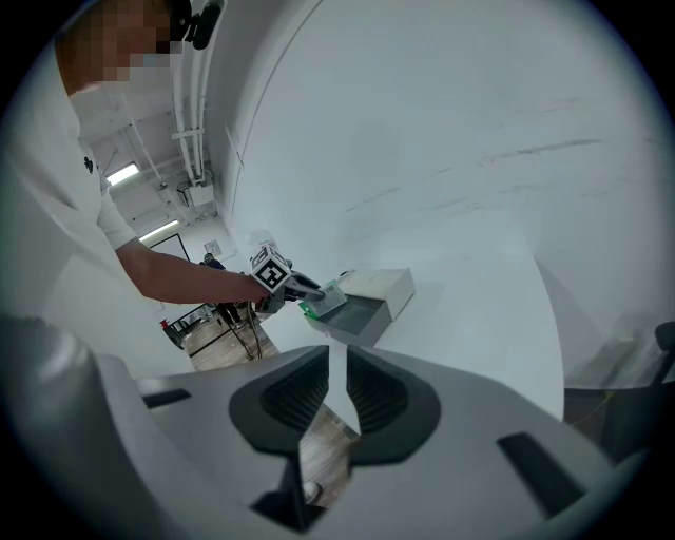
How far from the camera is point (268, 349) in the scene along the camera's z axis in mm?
1650

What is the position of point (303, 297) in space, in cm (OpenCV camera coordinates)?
(-8.6, 7.1, 38.5)

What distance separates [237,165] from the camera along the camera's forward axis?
4.948ft

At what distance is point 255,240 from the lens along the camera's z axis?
5.312 feet

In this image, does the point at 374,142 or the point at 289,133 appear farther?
the point at 289,133

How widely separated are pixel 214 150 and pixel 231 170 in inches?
37.90

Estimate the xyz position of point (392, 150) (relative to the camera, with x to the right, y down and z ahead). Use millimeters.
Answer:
(192, -419, 470)

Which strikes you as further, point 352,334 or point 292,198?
point 292,198

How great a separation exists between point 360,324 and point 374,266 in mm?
517

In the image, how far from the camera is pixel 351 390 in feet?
0.323

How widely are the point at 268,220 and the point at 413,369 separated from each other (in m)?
1.771

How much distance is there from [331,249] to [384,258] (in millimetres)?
382

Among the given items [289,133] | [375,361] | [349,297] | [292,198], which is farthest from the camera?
[292,198]

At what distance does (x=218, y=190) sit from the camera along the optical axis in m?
2.828

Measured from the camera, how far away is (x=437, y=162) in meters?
0.394

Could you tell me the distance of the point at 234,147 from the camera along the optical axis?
1364 mm

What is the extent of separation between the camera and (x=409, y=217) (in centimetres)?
55.7

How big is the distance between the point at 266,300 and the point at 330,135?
737 mm

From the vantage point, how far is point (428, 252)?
0.563 meters

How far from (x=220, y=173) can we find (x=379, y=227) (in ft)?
10.109

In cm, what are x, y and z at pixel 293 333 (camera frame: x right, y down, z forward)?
(-14.5, 21.1, 48.8)

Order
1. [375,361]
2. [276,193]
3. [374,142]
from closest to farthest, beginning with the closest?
[375,361] → [374,142] → [276,193]

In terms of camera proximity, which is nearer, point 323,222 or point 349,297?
point 349,297
